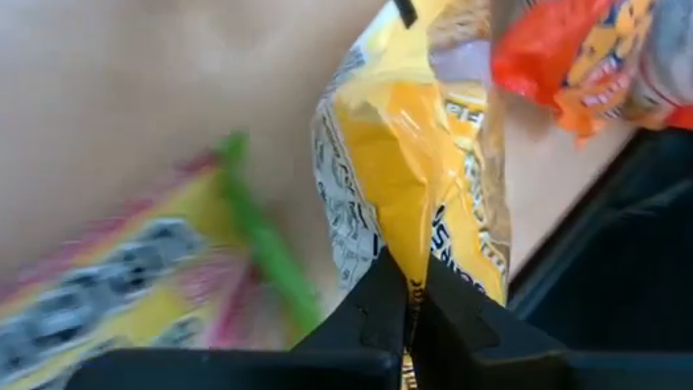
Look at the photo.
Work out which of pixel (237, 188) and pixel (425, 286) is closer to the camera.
pixel (425, 286)
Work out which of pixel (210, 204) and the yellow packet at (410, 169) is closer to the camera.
yellow packet at (410, 169)
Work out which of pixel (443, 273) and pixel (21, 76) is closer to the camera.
pixel (443, 273)
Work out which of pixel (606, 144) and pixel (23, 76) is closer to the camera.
pixel (23, 76)
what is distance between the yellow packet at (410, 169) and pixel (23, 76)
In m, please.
0.110
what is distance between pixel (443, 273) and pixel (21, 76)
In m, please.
0.123
